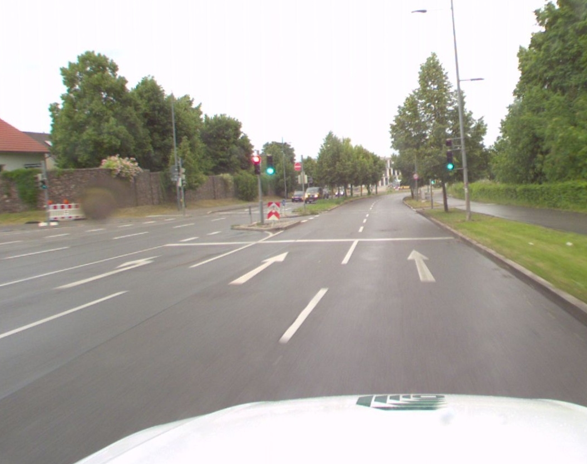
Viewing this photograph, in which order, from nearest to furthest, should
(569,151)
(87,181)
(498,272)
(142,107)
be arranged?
1. (498,272)
2. (569,151)
3. (87,181)
4. (142,107)

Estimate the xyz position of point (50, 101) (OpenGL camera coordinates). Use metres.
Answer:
(-21.47, 11.96, -53.62)

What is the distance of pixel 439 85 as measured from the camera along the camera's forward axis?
2899 cm

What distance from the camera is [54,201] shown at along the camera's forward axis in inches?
1570

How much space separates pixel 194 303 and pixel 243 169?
70761mm

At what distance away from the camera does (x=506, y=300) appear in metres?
6.83

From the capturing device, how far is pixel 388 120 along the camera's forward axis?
31.6 m

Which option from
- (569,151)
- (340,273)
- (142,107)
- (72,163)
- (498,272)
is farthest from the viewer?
(142,107)

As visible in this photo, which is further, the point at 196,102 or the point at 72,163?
the point at 196,102

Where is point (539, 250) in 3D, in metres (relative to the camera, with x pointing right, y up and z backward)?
(5.02, -0.40, -10.29)

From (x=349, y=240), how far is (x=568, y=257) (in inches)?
291

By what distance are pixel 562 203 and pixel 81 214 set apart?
29173 mm

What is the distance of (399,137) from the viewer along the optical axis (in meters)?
29.3

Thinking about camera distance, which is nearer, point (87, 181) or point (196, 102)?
point (87, 181)

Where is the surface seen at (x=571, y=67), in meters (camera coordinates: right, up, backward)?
(17.84, 10.37, -31.37)

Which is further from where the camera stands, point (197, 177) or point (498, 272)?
point (197, 177)

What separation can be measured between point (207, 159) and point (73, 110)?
75.7 ft

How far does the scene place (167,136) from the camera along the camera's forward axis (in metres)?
57.6

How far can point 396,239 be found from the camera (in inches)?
613

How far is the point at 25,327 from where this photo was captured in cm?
681

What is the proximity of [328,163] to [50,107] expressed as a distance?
26841mm

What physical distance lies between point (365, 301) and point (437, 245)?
7237 mm

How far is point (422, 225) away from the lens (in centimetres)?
2068
